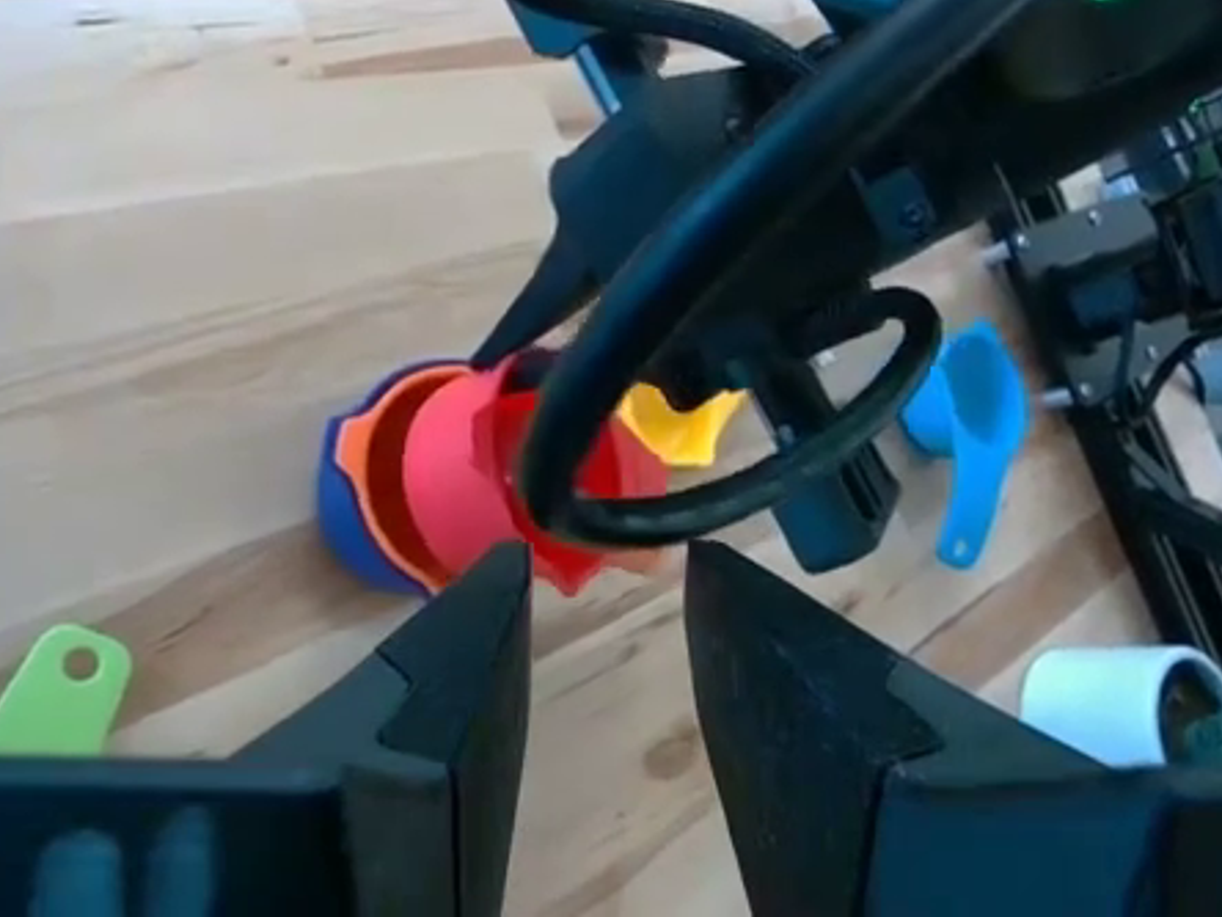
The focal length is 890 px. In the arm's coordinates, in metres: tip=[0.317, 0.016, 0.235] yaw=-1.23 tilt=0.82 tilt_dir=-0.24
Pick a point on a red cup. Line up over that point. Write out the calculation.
Red cup: pixel (469, 425)
Going straight down, the gripper lands at: (216, 669)
Gap right in the image ≈ 0.047 m
Gap up in the image ≈ 0.068 m
Image right, in the arm's axes = (cos(yaw), sin(yaw)) = (cos(-1.23), sin(-1.23)) = (0.334, -0.942)
Image up, in the arm's axes = (-sin(yaw), cos(yaw)) = (0.942, 0.334)
Move = gap right × image right + gap up × image up = 0.047 × (0.334, -0.942) + 0.068 × (0.942, 0.334) = (0.080, -0.022) m
Target = tip + move = (0.317, 0.016) + (0.080, -0.022) = (0.397, -0.006) m
Distance to move = √(0.080² + (-0.022)²) = 0.083 m
Lined up before moving (within 0.02 m)? 0.083 ≥ 0.02, so no
